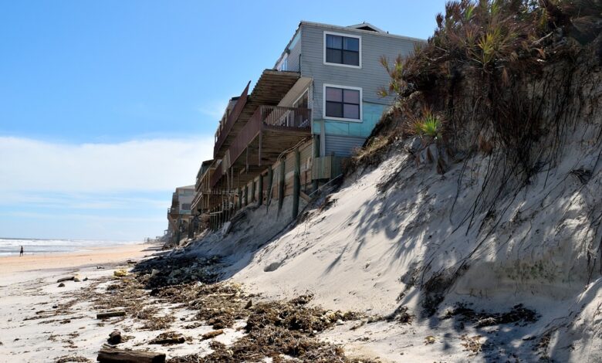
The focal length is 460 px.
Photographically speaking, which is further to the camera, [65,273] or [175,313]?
[65,273]

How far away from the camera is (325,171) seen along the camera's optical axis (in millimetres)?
16703

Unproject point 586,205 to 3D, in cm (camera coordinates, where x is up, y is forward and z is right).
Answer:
(-25, 491, 304)

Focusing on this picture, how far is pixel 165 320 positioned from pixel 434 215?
15.7 ft

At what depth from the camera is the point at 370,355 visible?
4691 mm

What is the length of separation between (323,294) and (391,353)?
2.84 meters

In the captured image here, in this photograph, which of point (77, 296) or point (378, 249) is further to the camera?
point (77, 296)

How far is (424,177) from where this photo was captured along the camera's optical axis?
28.9 feet

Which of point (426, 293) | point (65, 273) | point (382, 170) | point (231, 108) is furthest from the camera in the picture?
point (231, 108)

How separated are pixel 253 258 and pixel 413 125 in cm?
635

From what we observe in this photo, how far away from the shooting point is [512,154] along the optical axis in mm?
6758

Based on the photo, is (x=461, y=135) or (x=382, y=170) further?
(x=382, y=170)

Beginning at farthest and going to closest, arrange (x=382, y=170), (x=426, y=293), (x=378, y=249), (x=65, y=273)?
1. (x=65, y=273)
2. (x=382, y=170)
3. (x=378, y=249)
4. (x=426, y=293)

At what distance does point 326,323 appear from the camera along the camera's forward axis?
240 inches

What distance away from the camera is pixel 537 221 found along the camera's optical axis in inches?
208

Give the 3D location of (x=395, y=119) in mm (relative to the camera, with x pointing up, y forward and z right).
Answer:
(1901, 14102, 2892)

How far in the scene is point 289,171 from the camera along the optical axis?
69.8 ft

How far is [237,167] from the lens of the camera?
25547mm

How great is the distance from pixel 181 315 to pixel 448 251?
4.78m

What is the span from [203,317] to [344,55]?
49.6 feet

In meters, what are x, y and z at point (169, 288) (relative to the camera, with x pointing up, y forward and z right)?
(-2.76, 11.91, -3.40)

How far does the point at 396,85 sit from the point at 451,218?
460cm

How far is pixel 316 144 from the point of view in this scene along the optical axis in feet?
60.7
